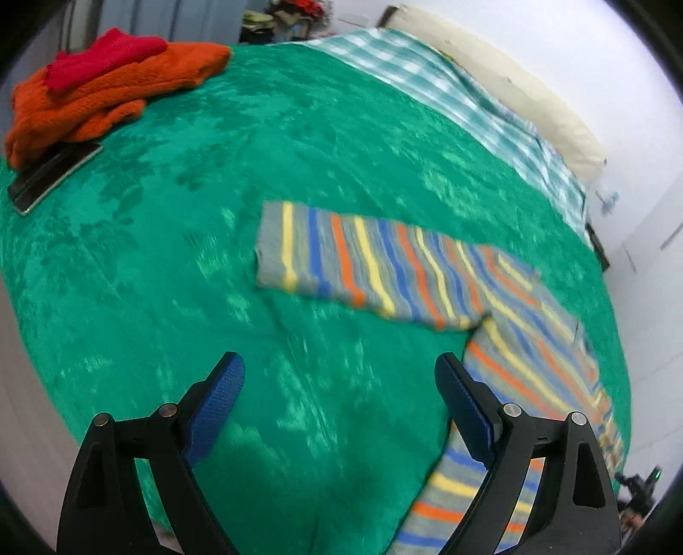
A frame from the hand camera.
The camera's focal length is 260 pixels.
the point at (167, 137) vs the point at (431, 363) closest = point at (431, 363)
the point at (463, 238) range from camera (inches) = 13
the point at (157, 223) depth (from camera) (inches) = 7
